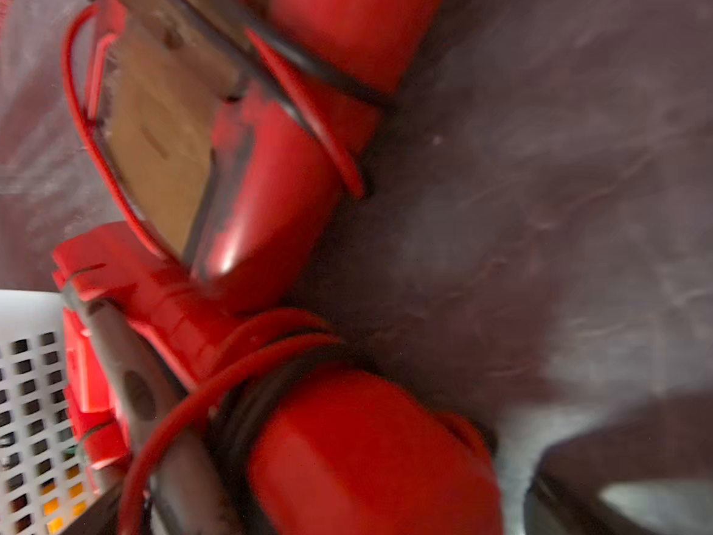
Which way, and how far, should the hand shift sideways to be centered on the red multimeter near (x=358, y=437)? Reply in plain English. It comes to 0.2in right.
Vertically, in the gripper's view, how far is the red multimeter near (x=358, y=437) from the jaws' center line? Reply in plain English. Looks like 1.0in up.
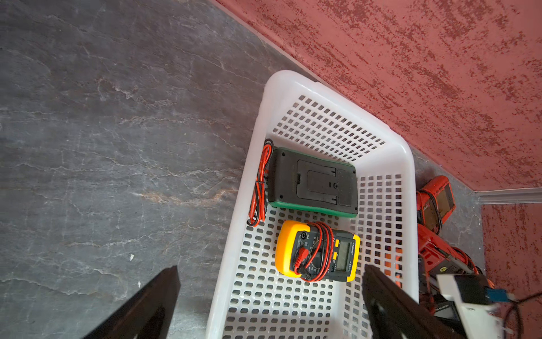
Which way, and how far, should the hand shift sideways to be centered on the white perforated basket near (x=257, y=147)? Reply in plain English. It comes to 0.4in left.
Vertically, in the gripper's view, how far is the white perforated basket near (x=257, y=147) from the jaws' center line? Reply in plain English. Looks like 0.8in up.
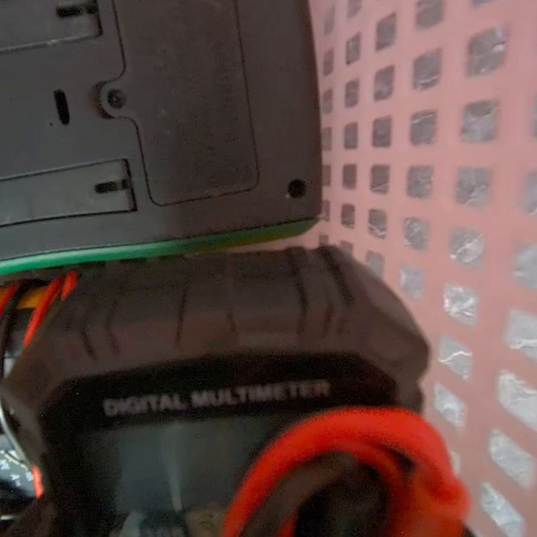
Which way, and how far, should the hand shift sideways to be centered on the green-backed multimeter near (x=54, y=104)? Reply in plain English. It comes to 1.9in left.
Vertically, in the gripper's view, how far is the basket near (x=519, y=163) from the jaws' center line? Reply in plain English. Looks like 2.9in up.
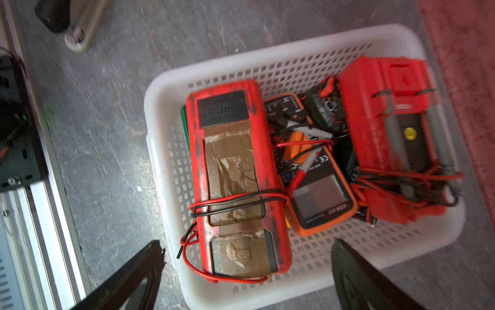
Which way, and how far, should the hand shift sideways to be centered on the basket near (x=295, y=52)? Reply in plain English. It comes to 2.3in right.
Vertically, in the gripper's view, how far is the basket near (x=295, y=52) from the jaws' center line? Reply in plain English. Looks like 3.7in up.
